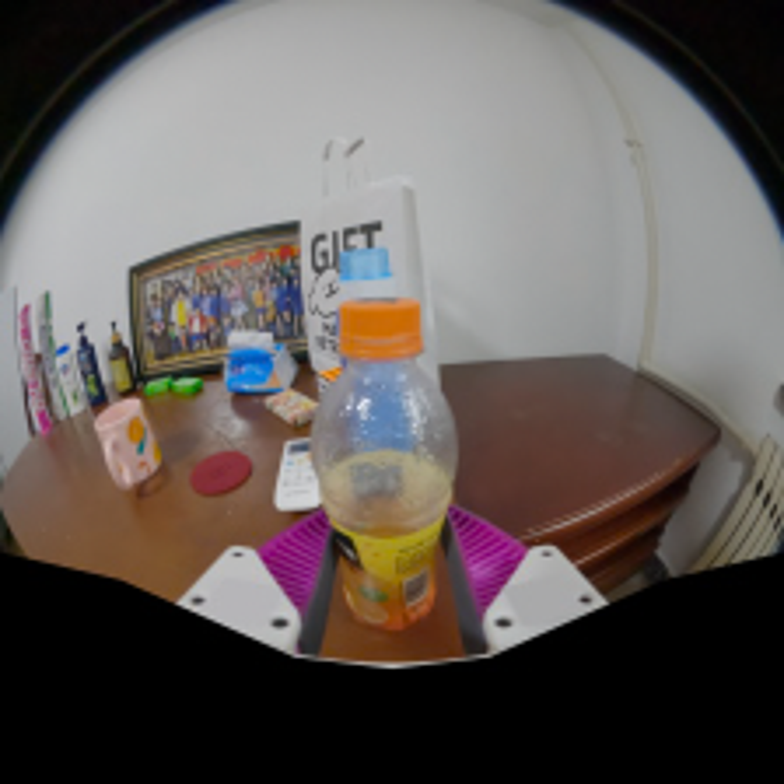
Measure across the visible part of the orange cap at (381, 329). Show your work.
Actual size ~ 1.7 cm
Edges: (381, 302), (381, 358)
Apparent size = 358 - 302 = 56 px
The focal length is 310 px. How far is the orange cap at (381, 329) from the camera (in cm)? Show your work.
Depth = focal length * actual size / apparent size = 310 * 1.7 / 56 = 9.4 cm
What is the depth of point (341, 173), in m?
0.65
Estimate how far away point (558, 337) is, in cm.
88.5
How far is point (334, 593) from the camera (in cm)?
19.9
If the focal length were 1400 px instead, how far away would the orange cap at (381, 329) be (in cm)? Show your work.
Depth = focal length * actual size / apparent size = 1400 * 1.7 / 56 = 42.5 cm
